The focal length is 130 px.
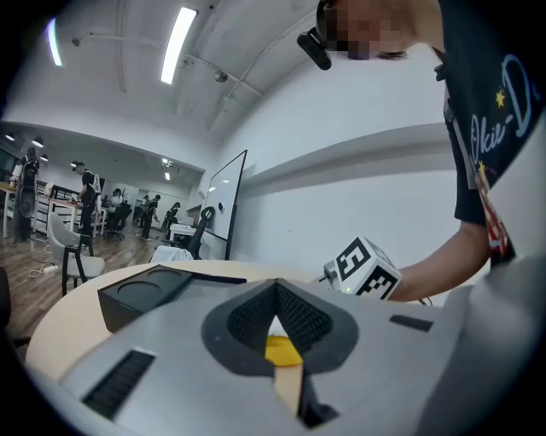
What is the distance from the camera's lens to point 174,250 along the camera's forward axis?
1019mm

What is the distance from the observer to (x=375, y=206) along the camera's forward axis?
22.60 inches

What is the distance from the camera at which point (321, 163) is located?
33.48 inches

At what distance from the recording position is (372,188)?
596mm

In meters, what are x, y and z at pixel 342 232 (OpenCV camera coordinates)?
(0.394, 0.088, 0.686)

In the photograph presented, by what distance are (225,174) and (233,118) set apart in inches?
67.73

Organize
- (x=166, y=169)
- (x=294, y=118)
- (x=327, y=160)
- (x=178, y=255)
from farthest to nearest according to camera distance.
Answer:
(x=166, y=169) > (x=178, y=255) > (x=294, y=118) > (x=327, y=160)

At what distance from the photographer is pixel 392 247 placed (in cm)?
48.2

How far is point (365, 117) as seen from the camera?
496 mm

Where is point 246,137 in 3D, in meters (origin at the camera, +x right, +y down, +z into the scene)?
(-0.394, -1.142, 1.633)

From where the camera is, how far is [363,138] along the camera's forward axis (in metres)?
0.519

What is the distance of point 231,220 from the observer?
3.469 feet

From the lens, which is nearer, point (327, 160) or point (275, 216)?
point (327, 160)

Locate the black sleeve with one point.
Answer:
(140,294)

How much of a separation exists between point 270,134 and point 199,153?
2.222 meters

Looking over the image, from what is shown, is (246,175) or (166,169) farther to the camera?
(166,169)

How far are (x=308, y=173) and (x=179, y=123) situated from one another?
10.469 ft

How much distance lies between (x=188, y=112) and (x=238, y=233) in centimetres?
301.8
